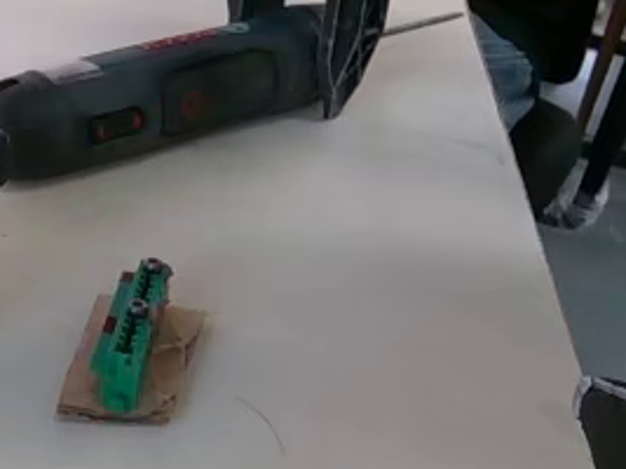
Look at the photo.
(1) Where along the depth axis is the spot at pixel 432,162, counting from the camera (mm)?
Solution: 373
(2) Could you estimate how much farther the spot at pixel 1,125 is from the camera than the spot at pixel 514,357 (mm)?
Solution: 40
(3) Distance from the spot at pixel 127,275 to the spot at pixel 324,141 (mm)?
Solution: 147
